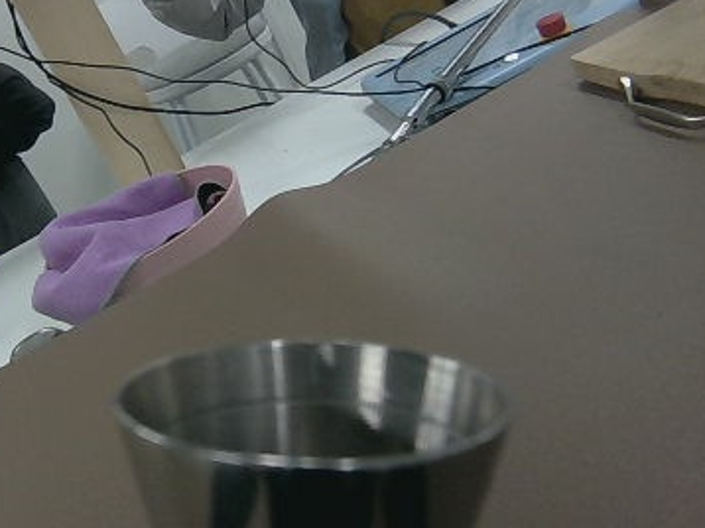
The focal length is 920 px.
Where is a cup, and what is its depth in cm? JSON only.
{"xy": [314, 477], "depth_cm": 11.5}
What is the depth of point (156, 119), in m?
1.23
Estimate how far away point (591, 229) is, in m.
0.45
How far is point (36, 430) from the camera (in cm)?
53.7
